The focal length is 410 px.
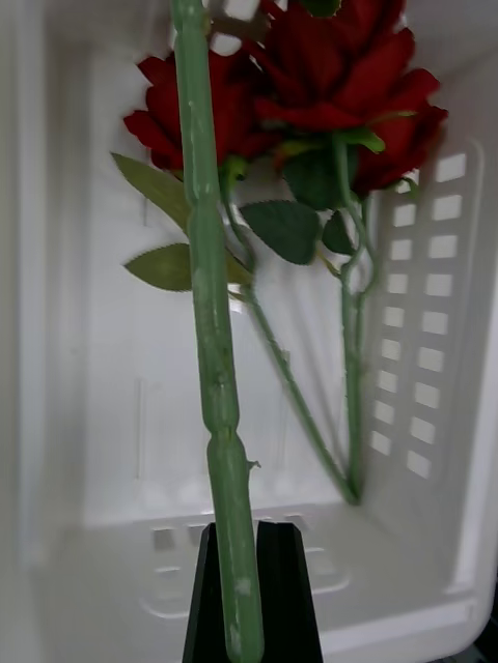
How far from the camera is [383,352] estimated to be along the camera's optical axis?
1.030 feet

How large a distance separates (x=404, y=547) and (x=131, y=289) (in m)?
0.26

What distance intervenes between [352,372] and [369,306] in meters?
0.05

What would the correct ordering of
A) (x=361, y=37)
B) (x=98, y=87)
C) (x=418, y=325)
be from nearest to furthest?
1. (x=361, y=37)
2. (x=98, y=87)
3. (x=418, y=325)

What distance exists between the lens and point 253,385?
30.1 cm

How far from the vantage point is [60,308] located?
0.26 metres

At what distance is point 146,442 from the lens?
0.29 m

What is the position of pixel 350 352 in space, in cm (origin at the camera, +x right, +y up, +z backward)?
(8.2, -1.5, -31.4)

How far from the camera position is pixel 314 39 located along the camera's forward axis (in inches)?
7.32

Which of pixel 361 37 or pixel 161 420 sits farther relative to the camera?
pixel 161 420

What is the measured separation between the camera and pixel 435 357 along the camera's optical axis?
0.28 metres

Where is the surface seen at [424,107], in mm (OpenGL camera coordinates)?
(102, 128, -228)

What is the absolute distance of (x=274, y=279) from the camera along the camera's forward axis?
0.29 meters

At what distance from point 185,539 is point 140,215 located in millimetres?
224

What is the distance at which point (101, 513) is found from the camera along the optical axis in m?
0.28

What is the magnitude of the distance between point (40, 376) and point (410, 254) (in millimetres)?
257

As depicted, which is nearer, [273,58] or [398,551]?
[273,58]

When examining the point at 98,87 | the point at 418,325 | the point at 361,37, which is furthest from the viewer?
the point at 418,325

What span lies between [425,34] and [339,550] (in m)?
0.33

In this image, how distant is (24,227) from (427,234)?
0.25 metres

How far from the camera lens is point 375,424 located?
0.32 meters

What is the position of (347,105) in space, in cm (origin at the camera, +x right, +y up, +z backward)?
(5.0, 11.0, -19.5)

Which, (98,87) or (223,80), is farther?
(98,87)
